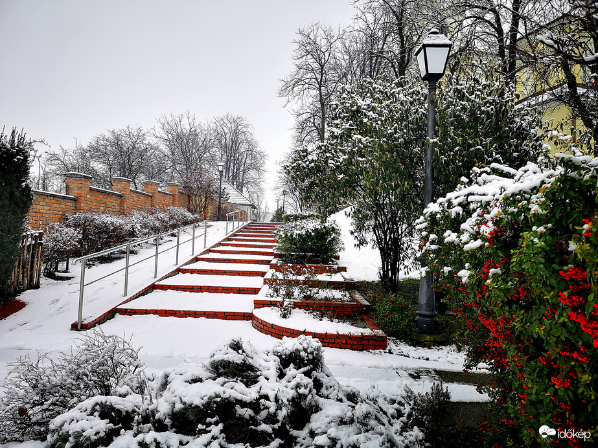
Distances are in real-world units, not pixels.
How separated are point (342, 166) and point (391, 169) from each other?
3.73ft

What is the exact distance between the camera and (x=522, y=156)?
14.9 feet

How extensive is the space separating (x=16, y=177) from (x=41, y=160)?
85.2 feet

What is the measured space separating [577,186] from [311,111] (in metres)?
18.7

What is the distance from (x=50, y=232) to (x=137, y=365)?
6426mm

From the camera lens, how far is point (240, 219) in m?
18.5

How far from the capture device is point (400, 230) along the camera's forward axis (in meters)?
6.15

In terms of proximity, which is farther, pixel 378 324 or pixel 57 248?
pixel 57 248

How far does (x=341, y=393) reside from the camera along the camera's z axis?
2.12 m

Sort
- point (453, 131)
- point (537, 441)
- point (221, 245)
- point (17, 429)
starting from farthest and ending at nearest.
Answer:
point (221, 245) → point (453, 131) → point (17, 429) → point (537, 441)

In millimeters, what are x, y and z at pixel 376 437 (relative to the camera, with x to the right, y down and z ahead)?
(461, 1270, 1682)

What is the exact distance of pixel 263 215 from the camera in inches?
1569

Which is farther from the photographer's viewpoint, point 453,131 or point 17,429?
point 453,131

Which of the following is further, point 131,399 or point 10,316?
point 10,316

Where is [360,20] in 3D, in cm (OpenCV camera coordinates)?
(266, -882, 1227)

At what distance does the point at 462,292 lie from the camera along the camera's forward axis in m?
2.39

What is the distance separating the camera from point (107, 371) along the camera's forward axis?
2107 millimetres

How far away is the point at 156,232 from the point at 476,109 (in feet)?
34.2

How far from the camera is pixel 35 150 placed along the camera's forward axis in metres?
5.33

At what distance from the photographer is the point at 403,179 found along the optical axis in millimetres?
4594

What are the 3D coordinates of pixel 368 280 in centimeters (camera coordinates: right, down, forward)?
(196, 157, 796)

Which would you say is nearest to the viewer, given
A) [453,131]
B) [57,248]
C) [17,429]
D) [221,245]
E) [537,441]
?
[537,441]

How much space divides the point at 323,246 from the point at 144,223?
679 centimetres
